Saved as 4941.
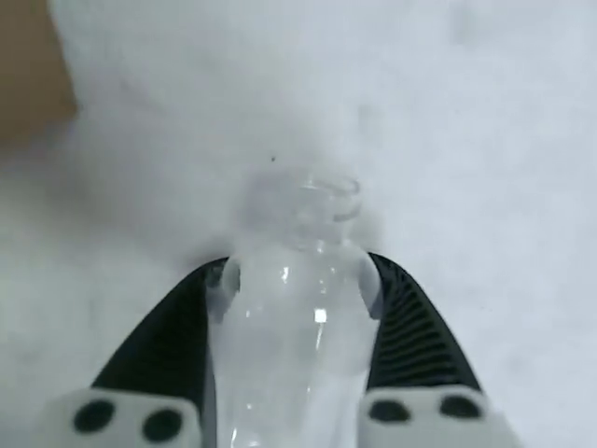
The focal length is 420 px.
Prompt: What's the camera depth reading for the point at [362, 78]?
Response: 121 mm

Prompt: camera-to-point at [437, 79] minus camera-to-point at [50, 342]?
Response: -36 mm

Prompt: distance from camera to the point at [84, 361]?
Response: 162 mm

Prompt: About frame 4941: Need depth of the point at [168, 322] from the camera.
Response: 100 mm

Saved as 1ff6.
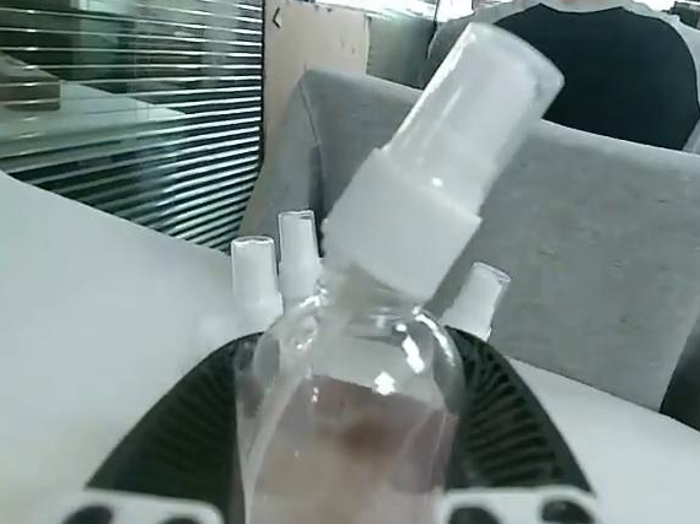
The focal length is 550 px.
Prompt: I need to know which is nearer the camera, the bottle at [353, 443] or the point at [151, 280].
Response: the bottle at [353, 443]

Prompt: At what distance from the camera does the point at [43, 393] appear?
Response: 385 mm

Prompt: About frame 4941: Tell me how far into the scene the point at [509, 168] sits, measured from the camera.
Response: 135 mm

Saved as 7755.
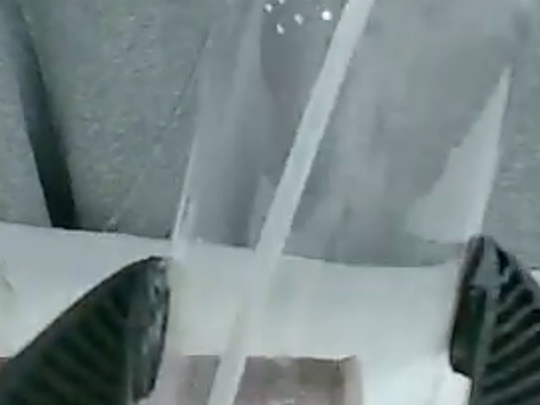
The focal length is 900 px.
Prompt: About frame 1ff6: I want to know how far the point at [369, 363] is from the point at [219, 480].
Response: 32 mm

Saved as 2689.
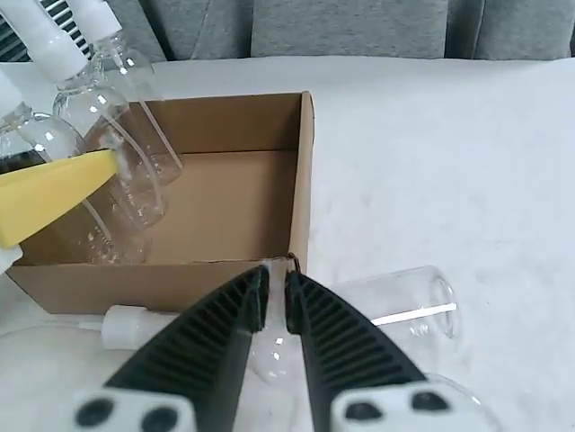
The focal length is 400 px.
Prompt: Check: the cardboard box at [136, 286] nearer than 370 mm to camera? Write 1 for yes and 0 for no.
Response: 1

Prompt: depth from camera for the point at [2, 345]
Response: 236 mm

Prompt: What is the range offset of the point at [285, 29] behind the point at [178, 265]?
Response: 268 mm

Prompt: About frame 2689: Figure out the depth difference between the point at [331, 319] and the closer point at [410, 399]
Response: 35 mm

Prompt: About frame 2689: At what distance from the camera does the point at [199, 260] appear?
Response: 273 mm

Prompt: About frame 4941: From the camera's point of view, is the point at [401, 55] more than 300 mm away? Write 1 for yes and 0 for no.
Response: 0

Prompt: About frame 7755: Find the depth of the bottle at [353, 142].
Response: 113 mm

